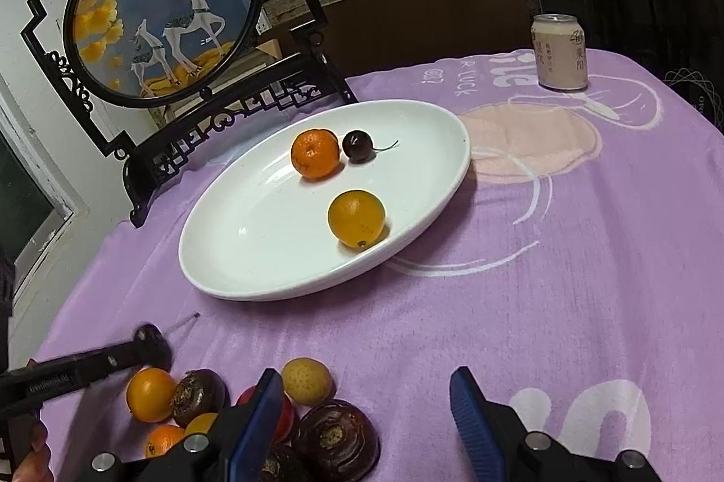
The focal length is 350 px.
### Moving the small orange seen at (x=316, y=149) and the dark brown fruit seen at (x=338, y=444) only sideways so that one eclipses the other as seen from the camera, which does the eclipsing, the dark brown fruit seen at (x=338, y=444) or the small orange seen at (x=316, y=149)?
the dark brown fruit

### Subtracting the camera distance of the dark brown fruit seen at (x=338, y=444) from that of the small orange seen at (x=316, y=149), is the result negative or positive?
positive

